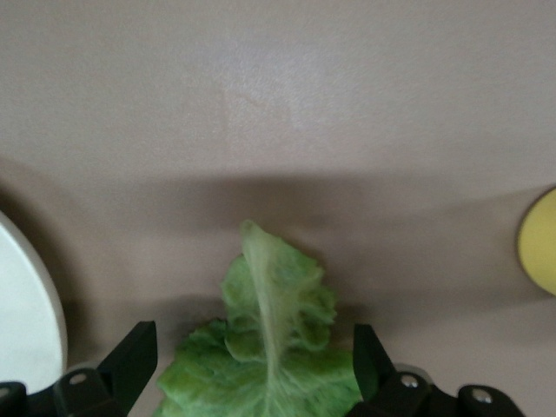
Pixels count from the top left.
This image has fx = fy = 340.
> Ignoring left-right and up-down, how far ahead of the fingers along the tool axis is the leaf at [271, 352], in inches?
0.3 in
